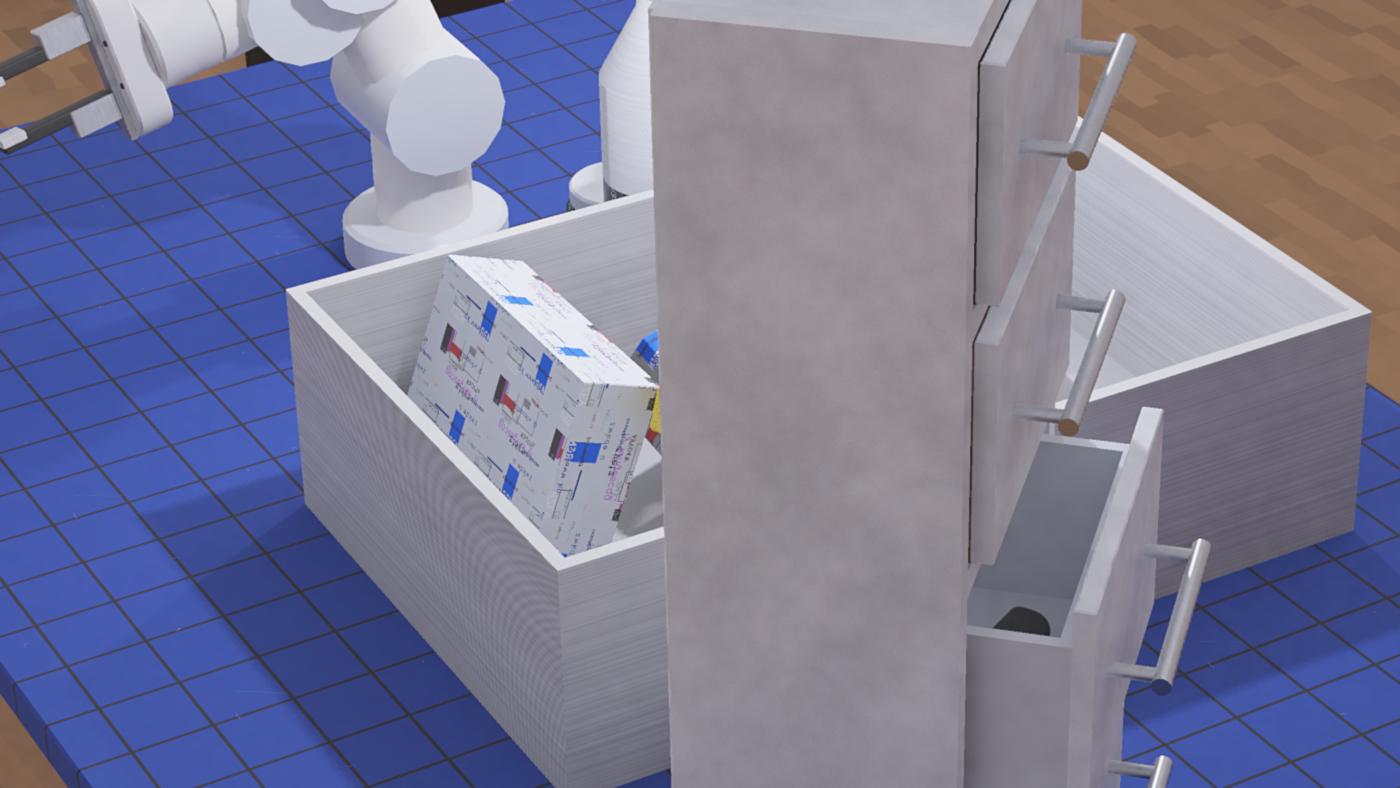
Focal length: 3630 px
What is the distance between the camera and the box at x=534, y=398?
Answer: The camera is 2.3 meters from the box at x=534, y=398.
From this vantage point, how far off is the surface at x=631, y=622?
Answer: Looks like 2.2 meters.
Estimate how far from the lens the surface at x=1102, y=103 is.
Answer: Depth: 1.8 meters.
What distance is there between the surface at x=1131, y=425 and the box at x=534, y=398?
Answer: About 0.4 meters.
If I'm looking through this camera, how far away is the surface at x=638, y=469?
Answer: It's roughly 2.5 meters from the lens.
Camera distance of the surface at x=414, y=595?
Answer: It's roughly 2.4 meters from the lens.
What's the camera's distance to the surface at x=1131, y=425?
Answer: Close to 2.3 meters.
